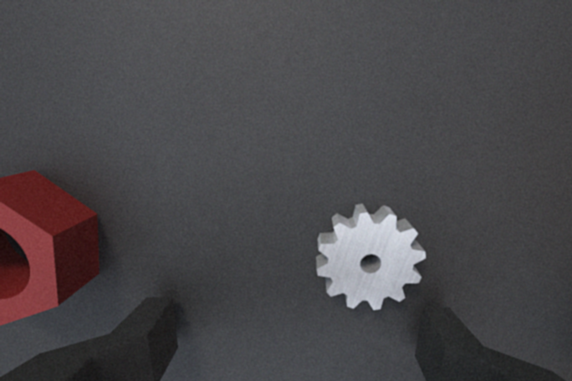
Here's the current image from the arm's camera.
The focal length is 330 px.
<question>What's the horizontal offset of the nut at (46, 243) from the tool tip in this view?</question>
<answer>2.7 in left</answer>
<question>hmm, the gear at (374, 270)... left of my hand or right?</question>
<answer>right</answer>
